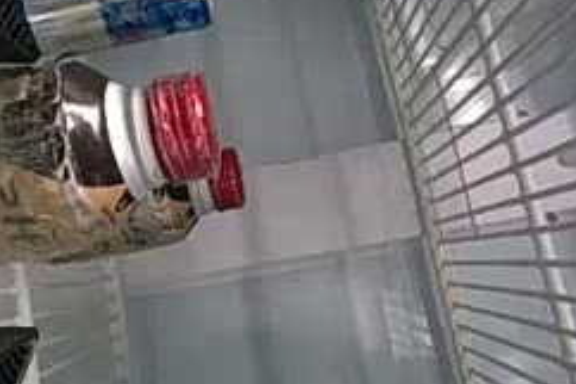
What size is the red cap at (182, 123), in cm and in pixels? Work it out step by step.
True size ≈ 3.5 cm
Endpoints: (174, 74), (192, 180)
Apparent size = sqrt((192 - 174)^2 + (180 - 74)^2) = 108 px
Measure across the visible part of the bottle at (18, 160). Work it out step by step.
True size ≈ 6.5 cm
Endpoints: (5, 65), (33, 258)
Apparent size = sqrt((33 - 5)^2 + (258 - 65)^2) = 195 px
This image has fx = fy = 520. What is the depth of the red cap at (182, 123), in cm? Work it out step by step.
Depth = focal length * true size / apparent size = 520 * 3.5 / 108 = 16.9 cm
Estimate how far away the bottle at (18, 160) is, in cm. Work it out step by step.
Depth = focal length * true size / apparent size = 520 * 6.5 / 195 = 17.3 cm
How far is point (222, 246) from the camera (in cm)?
45.3
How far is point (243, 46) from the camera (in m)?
0.49
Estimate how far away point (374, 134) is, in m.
0.47
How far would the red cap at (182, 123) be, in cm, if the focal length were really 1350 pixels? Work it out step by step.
Depth = focal length * true size / apparent size = 1350 * 3.5 / 108 = 43.8 cm
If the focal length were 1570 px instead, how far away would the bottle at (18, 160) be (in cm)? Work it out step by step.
Depth = focal length * true size / apparent size = 1570 * 6.5 / 195 = 52.3 cm
